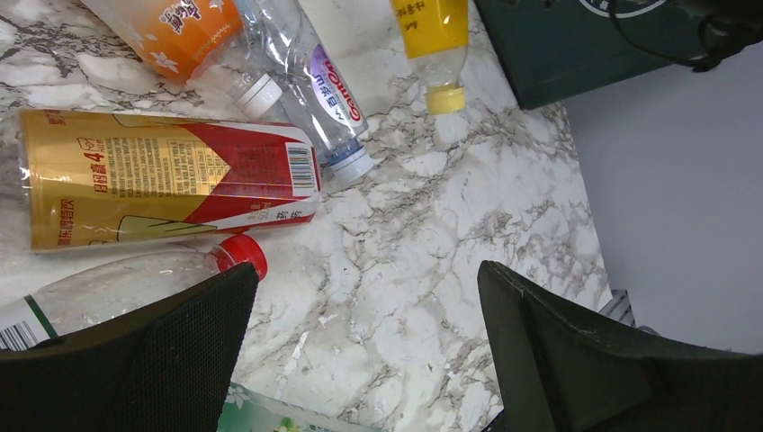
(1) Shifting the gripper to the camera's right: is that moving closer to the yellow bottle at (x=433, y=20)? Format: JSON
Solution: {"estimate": "yes"}
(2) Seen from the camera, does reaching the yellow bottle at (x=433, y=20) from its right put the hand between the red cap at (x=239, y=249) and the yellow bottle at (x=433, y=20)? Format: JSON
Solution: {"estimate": "no"}
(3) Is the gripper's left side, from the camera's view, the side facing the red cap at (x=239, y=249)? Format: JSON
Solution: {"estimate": "yes"}
